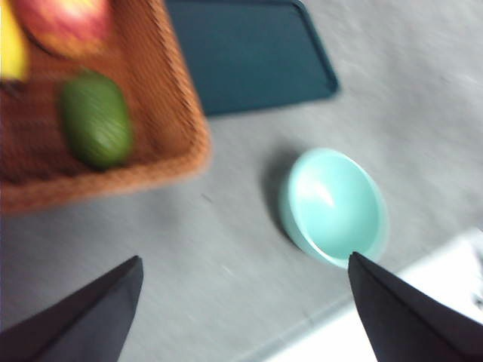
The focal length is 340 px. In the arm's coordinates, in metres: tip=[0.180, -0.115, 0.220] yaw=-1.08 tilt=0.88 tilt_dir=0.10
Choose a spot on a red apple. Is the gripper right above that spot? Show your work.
Red apple: at (72, 28)
Where the gripper would land: (148, 308)
Gap right in the image ≈ -0.096 m
Gap up in the image ≈ 0.202 m
Image right, in the arm's axes = (cos(yaw), sin(yaw)) = (cos(-1.08), sin(-1.08)) = (0.471, -0.882)
Image up, in the arm's axes = (-sin(yaw), cos(yaw)) = (0.882, 0.471)
Move = gap right × image right + gap up × image up = -0.096 × (0.471, -0.882) + 0.202 × (0.882, 0.471) = (0.133, 0.180) m
New position = tip + move = (0.180, -0.115) + (0.133, 0.180) = (0.313, 0.065) m
Length of the move = √(0.133² + 0.180²) = 0.224 m
Lined up (within 0.02 m)? 0.224 ≥ 0.02, so no
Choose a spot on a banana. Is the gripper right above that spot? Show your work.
Banana: at (13, 49)
Where the gripper would land: (148, 308)
Gap right in the image ≈ -0.132 m
Gap up in the image ≈ 0.176 m
Image right, in the arm's axes = (cos(yaw), sin(yaw)) = (cos(-1.08), sin(-1.08)) = (0.471, -0.882)
Image up, in the arm's axes = (-sin(yaw), cos(yaw)) = (0.882, 0.471)
Move = gap right × image right + gap up × image up = -0.132 × (0.471, -0.882) + 0.176 × (0.882, 0.471) = (0.093, 0.199) m
New position = tip + move = (0.180, -0.115) + (0.093, 0.199) = (0.273, 0.084) m
Length of the move = √(0.093² + 0.199²) = 0.220 m
Lined up (within 0.02 m)? 0.220 ≥ 0.02, so no
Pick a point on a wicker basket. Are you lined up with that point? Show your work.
Wicker basket: at (167, 122)
Where the gripper would land: (148, 308)
Gap right in the image ≈ -0.009 m, ignoring height (the point only appears right of the landing spot because of the viewpoint)
Gap up in the image ≈ 0.157 m
Image right, in the arm's axes = (cos(yaw), sin(yaw)) = (cos(-1.08), sin(-1.08)) = (0.471, -0.882)
Image up, in the arm's axes = (-sin(yaw), cos(yaw)) = (0.882, 0.471)
Move = gap right × image right + gap up × image up = -0.009 × (0.471, -0.882) + 0.157 × (0.882, 0.471) = (0.134, 0.082) m
New position = tip + move = (0.180, -0.115) + (0.134, 0.082) = (0.314, -0.033) m
Length of the move = √(0.134² + 0.082²) = 0.157 m
Lined up (within 0.02 m)? 0.157 ≥ 0.02, so no
